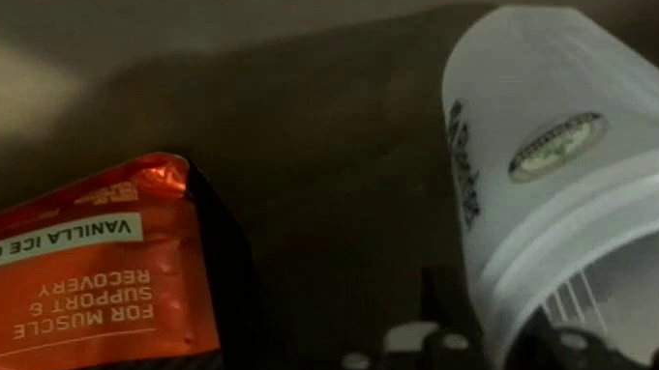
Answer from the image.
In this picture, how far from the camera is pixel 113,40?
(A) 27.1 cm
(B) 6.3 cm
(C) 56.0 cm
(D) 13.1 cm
(A)
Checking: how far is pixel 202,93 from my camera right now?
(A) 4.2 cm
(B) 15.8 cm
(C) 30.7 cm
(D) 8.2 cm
(C)
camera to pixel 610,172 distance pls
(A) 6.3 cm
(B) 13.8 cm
(B)
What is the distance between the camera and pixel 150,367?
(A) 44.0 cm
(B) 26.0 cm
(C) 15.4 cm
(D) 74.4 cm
(B)
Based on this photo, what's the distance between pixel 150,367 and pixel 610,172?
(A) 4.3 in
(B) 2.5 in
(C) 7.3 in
(C)
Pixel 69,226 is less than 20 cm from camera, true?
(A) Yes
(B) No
(B)
